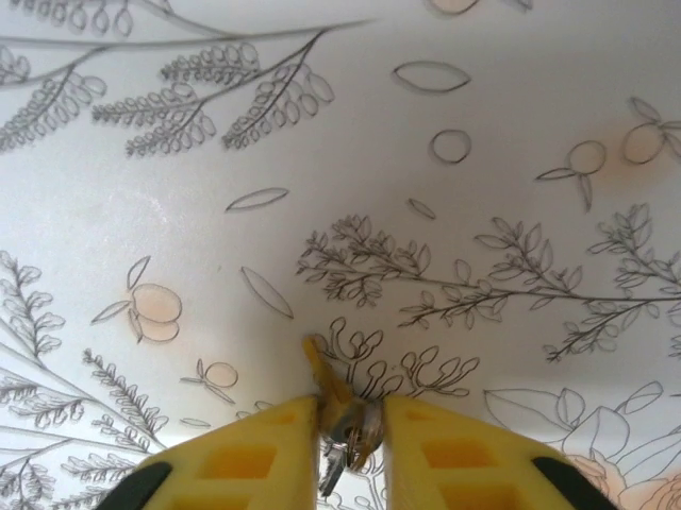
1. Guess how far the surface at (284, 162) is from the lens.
6.8 cm.
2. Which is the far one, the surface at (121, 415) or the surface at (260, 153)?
The surface at (121, 415).
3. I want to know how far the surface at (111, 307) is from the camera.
7.9 cm.
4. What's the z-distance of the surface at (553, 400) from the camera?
9.1 cm.
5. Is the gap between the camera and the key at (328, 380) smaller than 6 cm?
No.
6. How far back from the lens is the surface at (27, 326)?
8.1 cm.
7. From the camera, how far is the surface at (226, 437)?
7.2 cm.
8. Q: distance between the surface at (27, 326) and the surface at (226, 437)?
4.6 cm.
